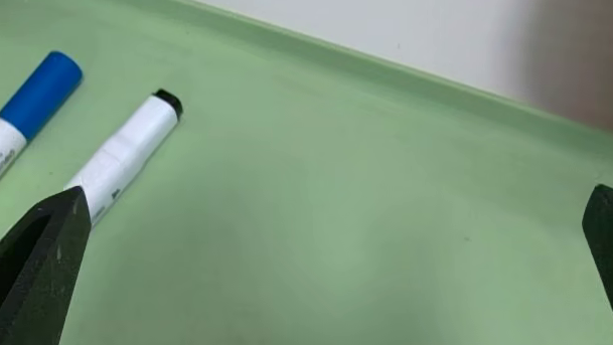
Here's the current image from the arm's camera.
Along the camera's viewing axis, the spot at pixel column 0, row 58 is 28.5 centimeters out.
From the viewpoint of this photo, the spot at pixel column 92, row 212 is 23.5 centimeters away.
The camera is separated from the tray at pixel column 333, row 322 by 22.8 centimeters.
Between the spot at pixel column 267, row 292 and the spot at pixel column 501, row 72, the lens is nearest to the spot at pixel column 267, row 292.
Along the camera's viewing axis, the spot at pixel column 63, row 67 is 26.5 centimeters out.
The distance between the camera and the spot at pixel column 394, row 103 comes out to 27.8 centimeters.
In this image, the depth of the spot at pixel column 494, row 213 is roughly 25.6 centimeters.
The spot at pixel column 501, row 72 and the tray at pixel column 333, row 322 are 13.6 centimeters apart.
